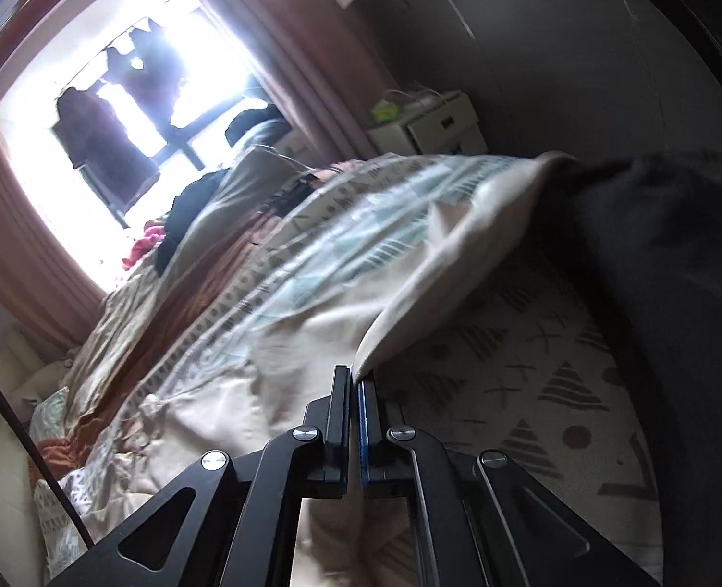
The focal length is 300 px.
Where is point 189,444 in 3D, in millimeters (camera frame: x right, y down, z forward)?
(-220, 192, 318)

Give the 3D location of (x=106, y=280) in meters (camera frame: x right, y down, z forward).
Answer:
(-1.321, -0.080, 1.205)

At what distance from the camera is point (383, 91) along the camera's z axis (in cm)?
140.8

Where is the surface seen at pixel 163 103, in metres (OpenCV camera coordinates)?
(-1.155, -1.141, 1.283)

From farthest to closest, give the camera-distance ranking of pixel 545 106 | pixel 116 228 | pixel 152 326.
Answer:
1. pixel 116 228
2. pixel 545 106
3. pixel 152 326

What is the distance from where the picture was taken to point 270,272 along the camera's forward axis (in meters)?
0.55

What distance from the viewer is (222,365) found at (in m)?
0.42

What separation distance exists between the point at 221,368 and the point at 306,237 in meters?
0.30

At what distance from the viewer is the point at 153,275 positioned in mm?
1128

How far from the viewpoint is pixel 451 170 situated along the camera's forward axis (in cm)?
45.7

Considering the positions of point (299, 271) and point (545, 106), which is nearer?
point (299, 271)

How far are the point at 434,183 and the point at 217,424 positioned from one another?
458mm

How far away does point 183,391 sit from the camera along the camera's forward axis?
1.433 ft

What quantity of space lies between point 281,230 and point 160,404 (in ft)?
1.42

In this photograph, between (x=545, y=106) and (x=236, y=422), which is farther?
(x=545, y=106)

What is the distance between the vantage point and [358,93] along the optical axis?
1.34m

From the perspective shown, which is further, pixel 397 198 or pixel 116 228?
pixel 116 228

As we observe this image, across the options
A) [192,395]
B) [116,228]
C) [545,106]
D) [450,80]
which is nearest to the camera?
[192,395]

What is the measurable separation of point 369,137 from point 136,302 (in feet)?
4.27

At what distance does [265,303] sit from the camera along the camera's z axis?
47.2cm

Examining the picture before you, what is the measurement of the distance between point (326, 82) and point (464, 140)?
2.338ft

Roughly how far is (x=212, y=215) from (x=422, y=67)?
1.30 metres

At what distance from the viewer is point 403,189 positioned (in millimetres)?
499
